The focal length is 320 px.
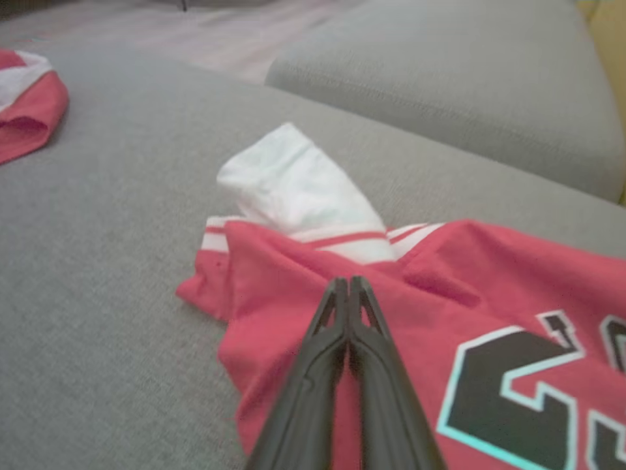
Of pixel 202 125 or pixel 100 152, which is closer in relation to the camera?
pixel 100 152

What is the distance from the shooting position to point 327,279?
0.116 meters

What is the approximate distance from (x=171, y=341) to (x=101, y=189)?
12.5 centimetres

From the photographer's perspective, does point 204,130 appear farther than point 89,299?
Yes

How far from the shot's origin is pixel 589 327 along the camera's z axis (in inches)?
4.75

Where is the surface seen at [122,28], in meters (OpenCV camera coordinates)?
(-0.864, -0.937, 1.582)

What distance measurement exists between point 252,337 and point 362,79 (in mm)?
448

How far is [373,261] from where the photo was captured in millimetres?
127

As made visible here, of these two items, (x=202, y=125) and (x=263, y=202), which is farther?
(x=202, y=125)

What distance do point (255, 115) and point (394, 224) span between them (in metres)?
0.174

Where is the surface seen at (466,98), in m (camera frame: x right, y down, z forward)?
(0.205, -0.183, 0.424)

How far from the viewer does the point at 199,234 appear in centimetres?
18.9

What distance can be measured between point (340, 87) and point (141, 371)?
0.446m

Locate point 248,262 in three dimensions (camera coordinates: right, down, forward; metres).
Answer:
(-0.024, 0.010, 0.121)

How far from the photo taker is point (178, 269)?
172mm

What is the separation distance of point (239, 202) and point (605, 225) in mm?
260

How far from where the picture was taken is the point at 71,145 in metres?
0.251

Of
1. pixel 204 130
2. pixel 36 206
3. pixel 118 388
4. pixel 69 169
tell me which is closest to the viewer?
pixel 118 388

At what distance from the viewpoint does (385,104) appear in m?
0.454

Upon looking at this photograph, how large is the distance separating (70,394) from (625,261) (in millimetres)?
238

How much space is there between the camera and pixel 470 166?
0.868 ft

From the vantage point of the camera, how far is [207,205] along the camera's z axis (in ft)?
0.679

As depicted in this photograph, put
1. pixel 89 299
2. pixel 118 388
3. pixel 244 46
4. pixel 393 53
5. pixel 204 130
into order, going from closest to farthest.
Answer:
pixel 118 388 < pixel 89 299 < pixel 204 130 < pixel 393 53 < pixel 244 46
